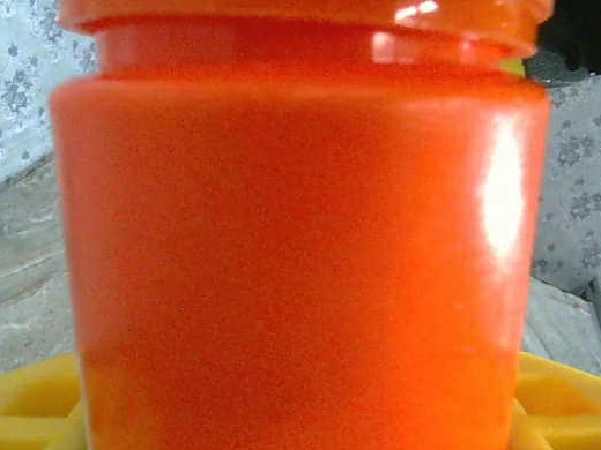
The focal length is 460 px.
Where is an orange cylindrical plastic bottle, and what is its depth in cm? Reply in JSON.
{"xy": [297, 255], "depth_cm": 4.4}
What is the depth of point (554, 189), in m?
0.62
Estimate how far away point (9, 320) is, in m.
0.39
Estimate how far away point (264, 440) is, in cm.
4.8
